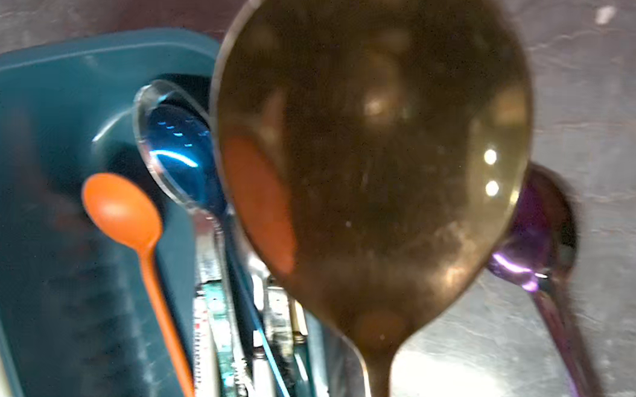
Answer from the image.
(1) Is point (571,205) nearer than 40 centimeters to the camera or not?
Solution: Yes
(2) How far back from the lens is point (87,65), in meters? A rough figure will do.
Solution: 0.19 meters.
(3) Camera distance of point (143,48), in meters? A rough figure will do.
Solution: I'd estimate 0.17 meters.
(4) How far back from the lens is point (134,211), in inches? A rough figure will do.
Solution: It's roughly 10 inches from the lens.
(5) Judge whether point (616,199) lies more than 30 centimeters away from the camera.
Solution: No
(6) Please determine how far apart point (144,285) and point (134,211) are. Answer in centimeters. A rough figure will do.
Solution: They're about 5 centimeters apart.
